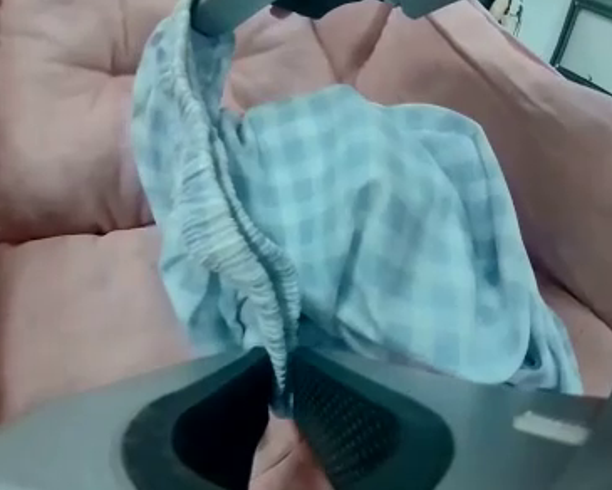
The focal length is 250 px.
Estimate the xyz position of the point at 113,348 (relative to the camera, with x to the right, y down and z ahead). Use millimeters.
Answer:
(-108, 62, 117)

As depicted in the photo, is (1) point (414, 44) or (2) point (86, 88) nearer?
(2) point (86, 88)

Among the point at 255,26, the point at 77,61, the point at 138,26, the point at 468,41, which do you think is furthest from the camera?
the point at 255,26

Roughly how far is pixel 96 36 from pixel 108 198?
15.3 centimetres

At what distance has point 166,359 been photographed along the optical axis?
129 millimetres

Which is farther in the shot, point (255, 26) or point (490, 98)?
point (255, 26)

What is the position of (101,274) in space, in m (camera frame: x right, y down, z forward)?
(-0.142, 0.024, 0.145)

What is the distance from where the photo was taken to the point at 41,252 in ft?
0.41

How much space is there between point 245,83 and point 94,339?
0.850 ft

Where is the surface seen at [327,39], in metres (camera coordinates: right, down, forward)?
(0.032, -0.238, 0.243)

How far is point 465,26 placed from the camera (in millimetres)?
190

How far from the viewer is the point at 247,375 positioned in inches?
3.49

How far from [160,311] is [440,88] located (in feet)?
0.97

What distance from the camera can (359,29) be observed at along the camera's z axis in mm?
232

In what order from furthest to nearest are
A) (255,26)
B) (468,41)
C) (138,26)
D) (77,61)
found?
(255,26) → (468,41) → (138,26) → (77,61)

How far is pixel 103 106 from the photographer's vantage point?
0.516 feet

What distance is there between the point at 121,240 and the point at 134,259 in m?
0.02

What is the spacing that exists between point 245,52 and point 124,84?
129mm

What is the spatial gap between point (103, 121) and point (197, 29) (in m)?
0.12

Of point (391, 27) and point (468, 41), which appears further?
point (391, 27)

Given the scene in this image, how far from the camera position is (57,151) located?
128 mm

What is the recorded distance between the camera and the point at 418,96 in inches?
8.44

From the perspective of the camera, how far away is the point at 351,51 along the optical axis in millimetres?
245
